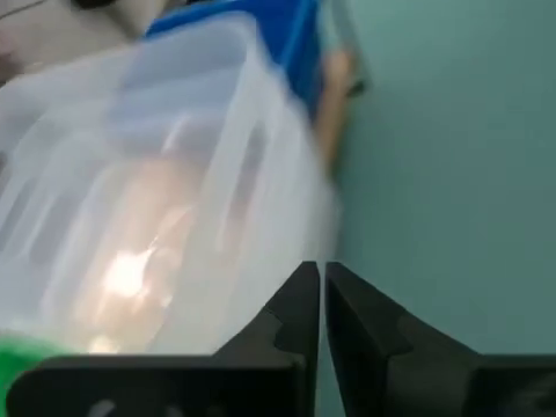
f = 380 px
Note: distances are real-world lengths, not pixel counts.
Prompt: What is the distance between pixel (x=7, y=247) and pixel (x=541, y=41), measured point to point?
Response: 428 millimeters.

Prompt: Please tell me the depth of pixel (x=366, y=202) as seen from the camera.
Response: 288 millimeters.

Prompt: Does pixel (x=380, y=377) or pixel (x=7, y=247) sit farther from the camera?
Response: Pixel (x=7, y=247).

Prompt: What is the depth value of pixel (x=35, y=242)?
Response: 286 millimeters.

Prompt: For pixel (x=541, y=41) and pixel (x=402, y=335), whose distance to the camera is larger?
Response: Pixel (x=541, y=41).

Prompt: Let me know the depth of pixel (x=422, y=261).
Response: 250 millimeters.

